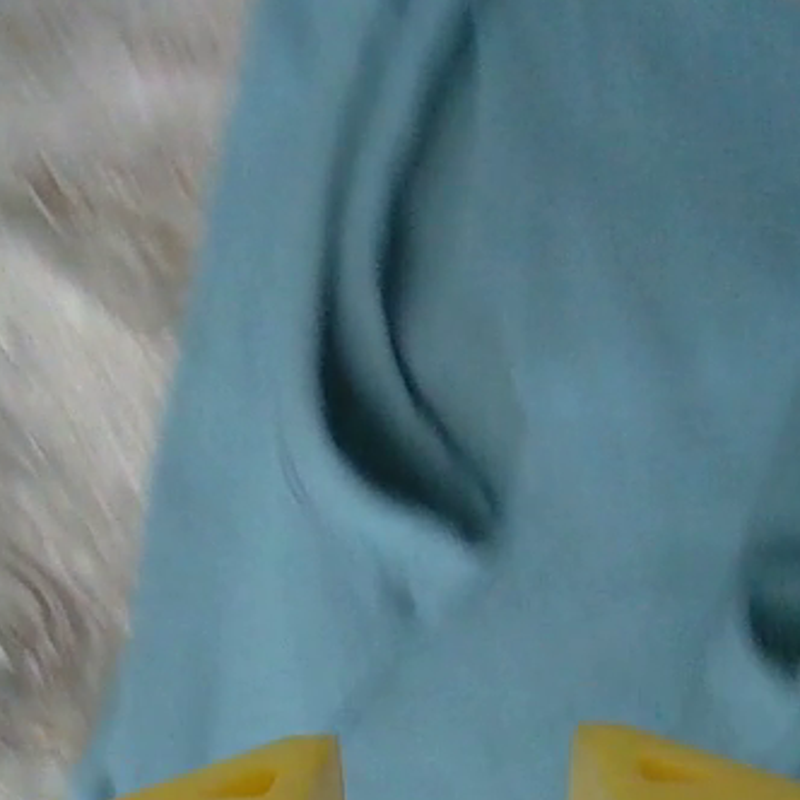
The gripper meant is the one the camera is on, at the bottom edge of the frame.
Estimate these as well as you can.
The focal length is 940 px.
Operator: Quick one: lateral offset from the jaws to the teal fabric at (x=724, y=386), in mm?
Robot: About 47 mm to the right, I think.
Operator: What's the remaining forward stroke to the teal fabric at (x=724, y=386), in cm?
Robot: Still 8.0 cm.
